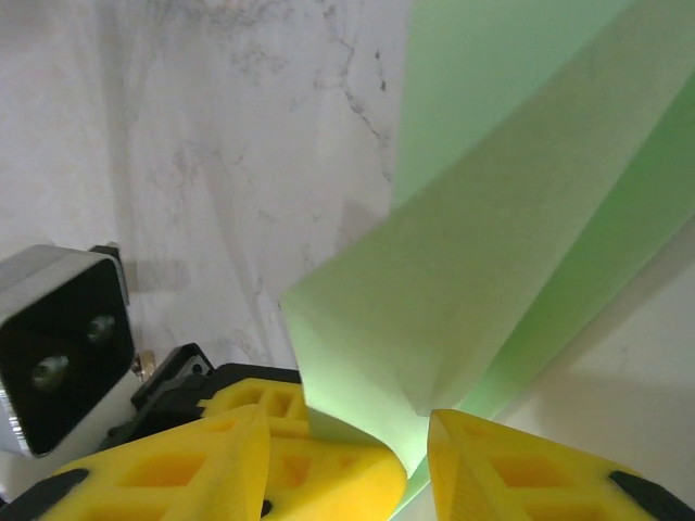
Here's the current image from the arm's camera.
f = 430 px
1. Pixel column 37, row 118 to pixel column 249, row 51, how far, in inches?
22.3 in
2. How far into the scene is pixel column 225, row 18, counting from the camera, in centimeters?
23.9 cm
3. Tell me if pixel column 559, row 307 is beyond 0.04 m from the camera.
yep
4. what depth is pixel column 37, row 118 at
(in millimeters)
608 mm
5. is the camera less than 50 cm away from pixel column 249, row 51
yep
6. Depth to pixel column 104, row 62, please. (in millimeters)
654 mm
